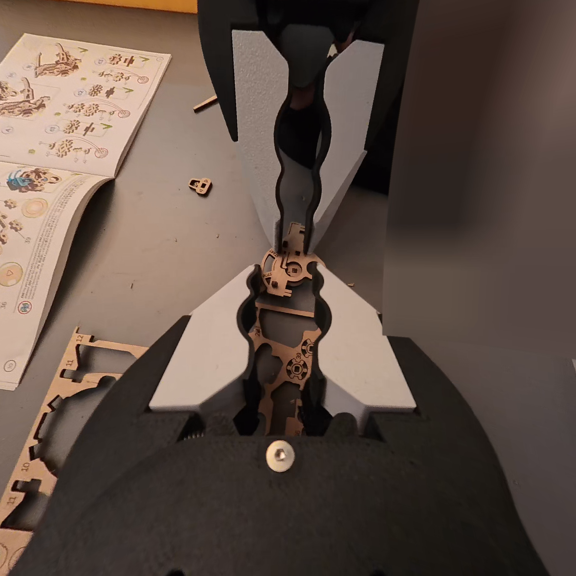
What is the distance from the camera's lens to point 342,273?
0.17 meters

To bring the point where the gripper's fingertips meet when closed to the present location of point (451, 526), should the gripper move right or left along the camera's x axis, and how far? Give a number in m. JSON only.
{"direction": "right", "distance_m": 0.028}

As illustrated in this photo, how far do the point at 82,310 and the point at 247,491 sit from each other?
0.534 ft

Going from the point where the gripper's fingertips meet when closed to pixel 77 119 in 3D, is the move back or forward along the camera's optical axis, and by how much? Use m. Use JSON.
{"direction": "forward", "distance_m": 0.048}

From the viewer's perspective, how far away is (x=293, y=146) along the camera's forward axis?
0.20 meters

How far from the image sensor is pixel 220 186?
0.19 m

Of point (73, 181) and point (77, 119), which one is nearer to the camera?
point (73, 181)

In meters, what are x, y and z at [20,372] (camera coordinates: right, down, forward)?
(-0.151, 0.048, 0.137)

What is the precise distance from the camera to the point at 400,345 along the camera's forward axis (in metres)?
0.08

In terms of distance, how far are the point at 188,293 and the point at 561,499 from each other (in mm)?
244

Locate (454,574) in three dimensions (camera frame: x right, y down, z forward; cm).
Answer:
(2.5, 4.3, 3.7)

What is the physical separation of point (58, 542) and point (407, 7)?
0.639ft

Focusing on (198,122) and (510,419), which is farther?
(198,122)

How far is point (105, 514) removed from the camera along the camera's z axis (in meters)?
0.04

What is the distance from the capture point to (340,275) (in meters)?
0.17

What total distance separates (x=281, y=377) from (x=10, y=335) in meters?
0.16

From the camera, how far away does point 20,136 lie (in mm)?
190

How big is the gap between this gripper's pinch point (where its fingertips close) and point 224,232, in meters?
0.06

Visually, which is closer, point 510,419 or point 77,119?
point 510,419

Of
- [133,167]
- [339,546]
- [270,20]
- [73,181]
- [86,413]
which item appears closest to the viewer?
[339,546]

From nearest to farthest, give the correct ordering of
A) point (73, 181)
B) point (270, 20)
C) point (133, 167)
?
point (270, 20) < point (73, 181) < point (133, 167)

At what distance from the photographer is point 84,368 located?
0.460 feet

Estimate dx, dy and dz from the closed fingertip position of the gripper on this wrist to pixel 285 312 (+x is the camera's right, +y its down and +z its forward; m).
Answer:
(-0.001, 0.030, 0.003)

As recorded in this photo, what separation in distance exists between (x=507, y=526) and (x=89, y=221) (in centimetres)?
24.1

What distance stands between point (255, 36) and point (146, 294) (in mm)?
147

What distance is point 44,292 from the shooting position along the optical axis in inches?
5.74

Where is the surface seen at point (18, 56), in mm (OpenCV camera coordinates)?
(-249, -214, 223)
